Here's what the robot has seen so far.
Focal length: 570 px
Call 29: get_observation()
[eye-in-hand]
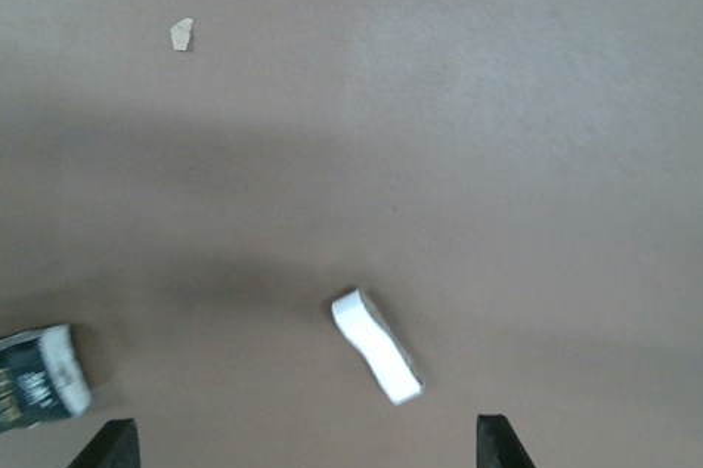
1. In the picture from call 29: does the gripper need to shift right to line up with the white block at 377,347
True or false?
True
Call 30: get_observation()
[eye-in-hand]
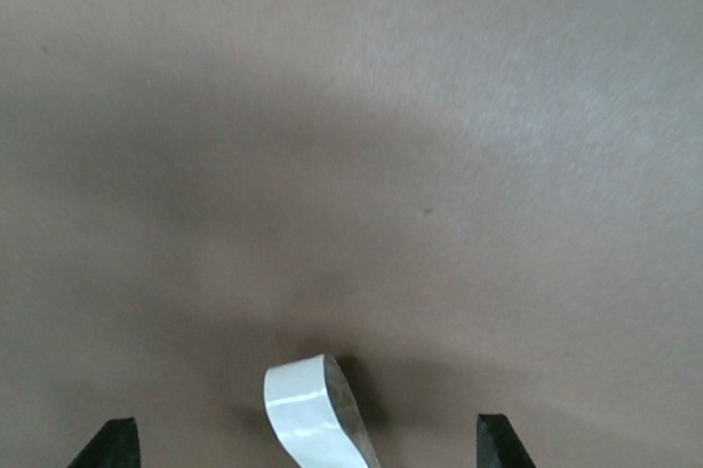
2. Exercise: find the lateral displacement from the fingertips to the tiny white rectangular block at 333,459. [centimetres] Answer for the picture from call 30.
Just about 0.7 centimeters to the right.
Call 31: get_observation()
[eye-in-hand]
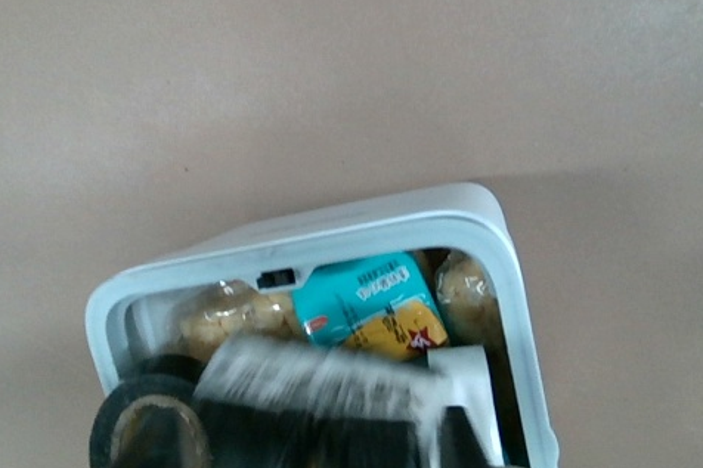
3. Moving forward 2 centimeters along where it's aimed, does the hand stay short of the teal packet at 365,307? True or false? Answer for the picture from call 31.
True
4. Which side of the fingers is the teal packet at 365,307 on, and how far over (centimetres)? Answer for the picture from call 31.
About 1.8 centimeters to the right, I think.
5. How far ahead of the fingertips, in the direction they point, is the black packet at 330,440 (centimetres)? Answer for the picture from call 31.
That'd be 1.1 centimeters.
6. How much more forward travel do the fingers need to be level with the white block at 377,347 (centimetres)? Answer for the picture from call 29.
That'd be 16.1 centimeters.
